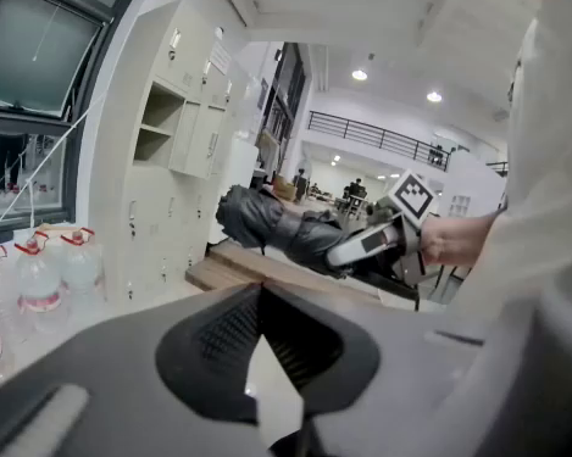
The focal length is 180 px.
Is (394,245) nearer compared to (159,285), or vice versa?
(394,245)

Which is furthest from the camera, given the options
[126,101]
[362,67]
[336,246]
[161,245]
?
[362,67]

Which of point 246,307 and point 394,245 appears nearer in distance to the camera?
point 246,307

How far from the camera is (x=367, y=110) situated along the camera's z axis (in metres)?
5.921

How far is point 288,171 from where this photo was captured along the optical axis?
5.923 m

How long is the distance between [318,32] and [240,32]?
0.912 m

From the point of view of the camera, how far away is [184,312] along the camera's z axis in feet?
0.236

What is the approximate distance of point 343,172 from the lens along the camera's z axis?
6831 millimetres

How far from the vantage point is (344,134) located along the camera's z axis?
6397 mm

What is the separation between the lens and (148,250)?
93.0 cm

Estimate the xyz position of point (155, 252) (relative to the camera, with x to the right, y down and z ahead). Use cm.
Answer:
(-81.8, 18.5, 100.2)

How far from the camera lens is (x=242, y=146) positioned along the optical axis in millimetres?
1564

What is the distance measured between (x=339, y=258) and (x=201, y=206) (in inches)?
51.79

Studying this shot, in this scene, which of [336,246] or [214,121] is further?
[214,121]

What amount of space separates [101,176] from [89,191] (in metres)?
0.206

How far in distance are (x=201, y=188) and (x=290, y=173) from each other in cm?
505.8

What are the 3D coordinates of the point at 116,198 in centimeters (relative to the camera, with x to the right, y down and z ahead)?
(-81.1, -11.8, 65.2)

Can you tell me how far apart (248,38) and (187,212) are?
229.1 centimetres

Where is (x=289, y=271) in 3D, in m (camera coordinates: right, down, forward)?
(0.041, 0.434, 1.893)

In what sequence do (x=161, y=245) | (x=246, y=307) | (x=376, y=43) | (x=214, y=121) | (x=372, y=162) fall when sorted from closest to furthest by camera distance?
(x=246, y=307), (x=214, y=121), (x=161, y=245), (x=376, y=43), (x=372, y=162)

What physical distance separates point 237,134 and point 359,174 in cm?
643.3

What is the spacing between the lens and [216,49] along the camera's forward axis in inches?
29.75

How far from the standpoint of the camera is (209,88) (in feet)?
2.875
